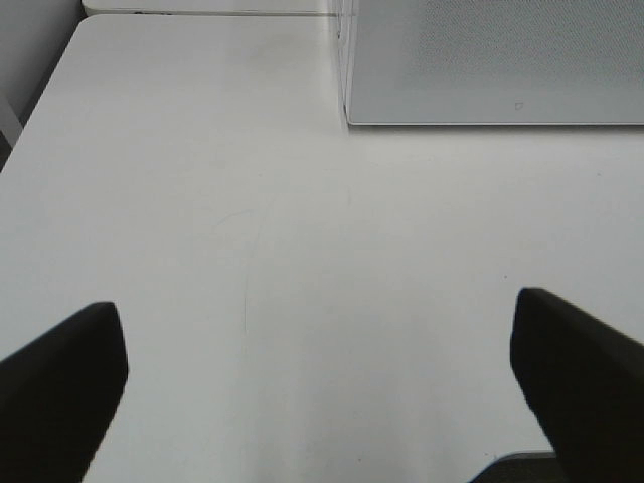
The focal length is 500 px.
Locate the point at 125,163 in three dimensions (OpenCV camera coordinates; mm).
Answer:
(-196, -56, 503)

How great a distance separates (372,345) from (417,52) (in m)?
0.270

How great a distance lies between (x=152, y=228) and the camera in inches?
17.75

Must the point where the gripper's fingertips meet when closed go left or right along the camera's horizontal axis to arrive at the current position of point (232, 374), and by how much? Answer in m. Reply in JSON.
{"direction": "left", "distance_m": 0.064}

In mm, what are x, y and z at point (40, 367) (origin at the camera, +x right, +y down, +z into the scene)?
(-49, 26, 89)

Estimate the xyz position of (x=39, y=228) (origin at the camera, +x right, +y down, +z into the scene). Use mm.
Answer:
(-250, 8, 448)

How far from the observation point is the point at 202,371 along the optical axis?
36.9cm

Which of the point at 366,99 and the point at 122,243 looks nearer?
the point at 122,243

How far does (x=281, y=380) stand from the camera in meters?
0.366

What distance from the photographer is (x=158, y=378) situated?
365mm

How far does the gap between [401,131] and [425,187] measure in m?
0.085

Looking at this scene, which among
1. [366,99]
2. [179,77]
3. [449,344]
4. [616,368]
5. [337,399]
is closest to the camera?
[616,368]

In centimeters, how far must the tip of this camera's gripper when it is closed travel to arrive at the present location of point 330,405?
25.6

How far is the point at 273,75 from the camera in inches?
23.72

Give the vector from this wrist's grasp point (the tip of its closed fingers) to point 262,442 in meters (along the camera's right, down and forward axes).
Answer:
(-0.039, 0.119, 0.218)

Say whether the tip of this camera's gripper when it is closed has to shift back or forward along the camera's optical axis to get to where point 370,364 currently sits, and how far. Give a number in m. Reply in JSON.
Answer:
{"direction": "forward", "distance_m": 0.255}

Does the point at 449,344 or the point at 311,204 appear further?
the point at 311,204

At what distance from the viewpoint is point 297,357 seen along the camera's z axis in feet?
1.239

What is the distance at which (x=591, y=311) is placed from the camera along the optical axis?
1.343ft

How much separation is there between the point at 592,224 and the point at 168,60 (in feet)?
1.660

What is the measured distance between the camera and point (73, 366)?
98 mm

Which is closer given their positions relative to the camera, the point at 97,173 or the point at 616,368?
the point at 616,368

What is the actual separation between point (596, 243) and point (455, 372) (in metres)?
0.192

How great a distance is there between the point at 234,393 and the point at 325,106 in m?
0.337

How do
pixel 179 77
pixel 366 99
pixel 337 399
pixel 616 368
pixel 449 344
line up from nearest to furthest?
pixel 616 368
pixel 337 399
pixel 449 344
pixel 366 99
pixel 179 77

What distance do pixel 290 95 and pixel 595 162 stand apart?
33.6 centimetres

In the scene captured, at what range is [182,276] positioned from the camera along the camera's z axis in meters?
0.420
